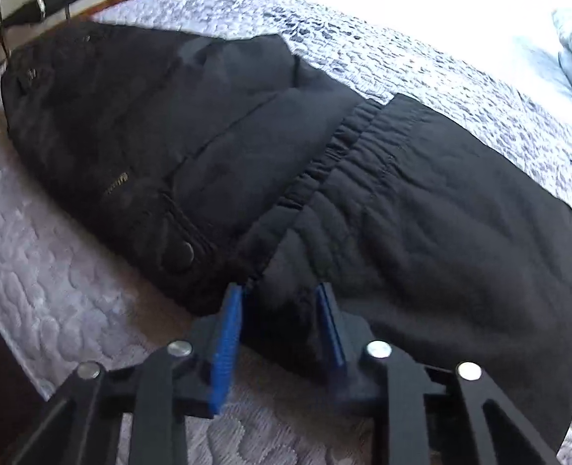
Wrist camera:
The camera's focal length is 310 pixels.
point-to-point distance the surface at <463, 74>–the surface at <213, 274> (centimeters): 57.4
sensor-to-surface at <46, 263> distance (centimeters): 17.4
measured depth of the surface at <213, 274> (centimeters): 15.7
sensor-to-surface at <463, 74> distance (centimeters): 45.1
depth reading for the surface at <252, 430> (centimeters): 14.5
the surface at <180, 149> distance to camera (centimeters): 19.7
